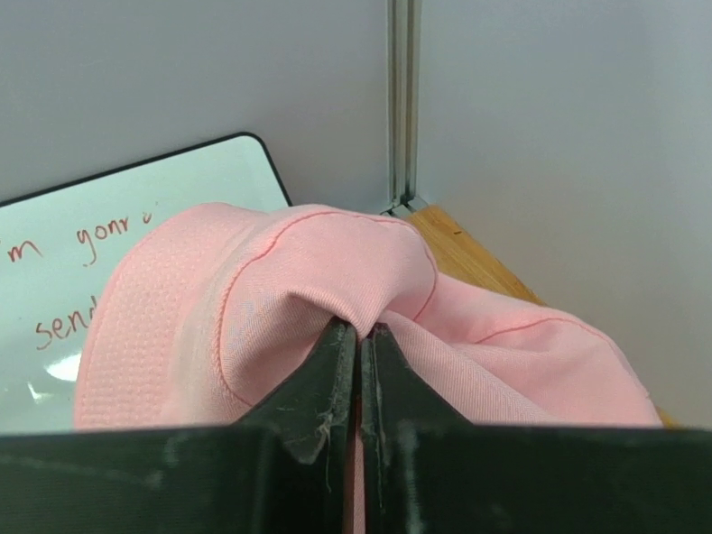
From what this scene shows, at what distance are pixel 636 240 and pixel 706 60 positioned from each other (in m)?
0.187

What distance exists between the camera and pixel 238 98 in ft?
2.274

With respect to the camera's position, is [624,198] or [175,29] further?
[175,29]

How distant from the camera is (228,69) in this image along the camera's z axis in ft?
2.175

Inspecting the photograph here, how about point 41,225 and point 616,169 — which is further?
point 41,225

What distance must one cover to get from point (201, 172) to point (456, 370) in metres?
0.598

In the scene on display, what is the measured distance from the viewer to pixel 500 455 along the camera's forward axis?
0.033 metres

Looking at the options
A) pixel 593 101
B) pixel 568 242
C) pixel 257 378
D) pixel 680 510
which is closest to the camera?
pixel 680 510

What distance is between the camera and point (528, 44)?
57.5 centimetres

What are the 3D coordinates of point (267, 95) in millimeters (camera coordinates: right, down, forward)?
(-107, -209, 710)

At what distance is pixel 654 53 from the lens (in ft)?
1.508

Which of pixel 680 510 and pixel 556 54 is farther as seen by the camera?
pixel 556 54

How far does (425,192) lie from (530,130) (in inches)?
10.94

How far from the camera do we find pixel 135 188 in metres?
0.662

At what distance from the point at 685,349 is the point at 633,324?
6.0cm

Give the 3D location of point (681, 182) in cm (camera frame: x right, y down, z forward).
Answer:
(27.7, -7.2, 48.8)

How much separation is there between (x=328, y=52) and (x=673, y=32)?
40.1 centimetres

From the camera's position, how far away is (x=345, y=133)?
0.811 m

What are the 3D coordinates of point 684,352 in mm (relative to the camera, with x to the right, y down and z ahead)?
(326, 84, 569)

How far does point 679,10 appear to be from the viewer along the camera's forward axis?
1.396 feet

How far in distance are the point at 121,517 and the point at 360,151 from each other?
836 millimetres

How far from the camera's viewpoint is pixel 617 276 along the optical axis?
1.986ft

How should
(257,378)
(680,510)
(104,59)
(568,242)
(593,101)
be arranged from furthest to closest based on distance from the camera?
1. (568,242)
2. (104,59)
3. (593,101)
4. (257,378)
5. (680,510)
